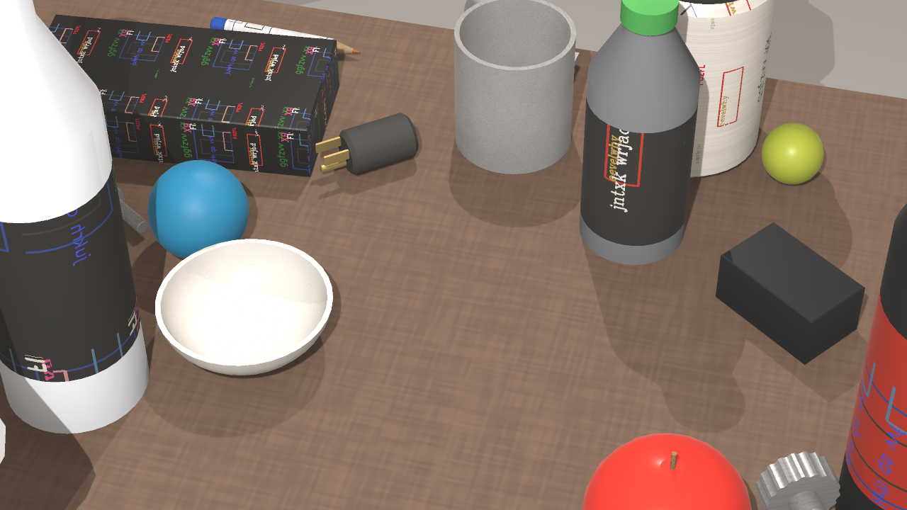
### How wide does the hand have to open to take the ball at (792, 153) in inches?
~1.4 inches.

### How wide is the block at (789, 292) where the fingers would close on it in inches?
~2.0 inches.

### So how long's the block at (789, 292) in inches?
~3.0 inches.

